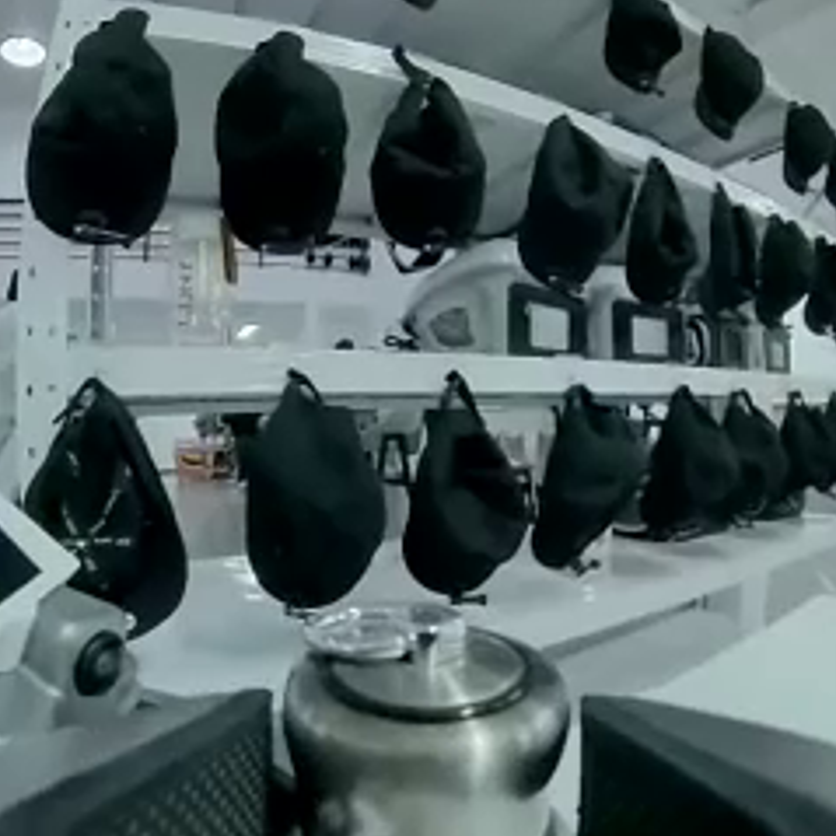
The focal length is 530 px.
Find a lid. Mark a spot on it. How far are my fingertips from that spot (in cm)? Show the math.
Where the fingertips would meet: pixel (397, 682), depth ≈ 10.7 cm
Lid: pixel (418, 666), depth ≈ 9.9 cm
Forward = object depth - fingertip depth = 9.9 - 10.7 = -0.8 cm
Right of the fingertips ≈ 0.5 cm
Down from the fingertips ≈ -0.8 cm
Distance = √(forward² + right² + down²) = √((-0.8)² + 0.5² + (-0.8)²) = 1.2 cm
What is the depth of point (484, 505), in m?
0.64
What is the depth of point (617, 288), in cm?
105.2
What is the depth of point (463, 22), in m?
1.01
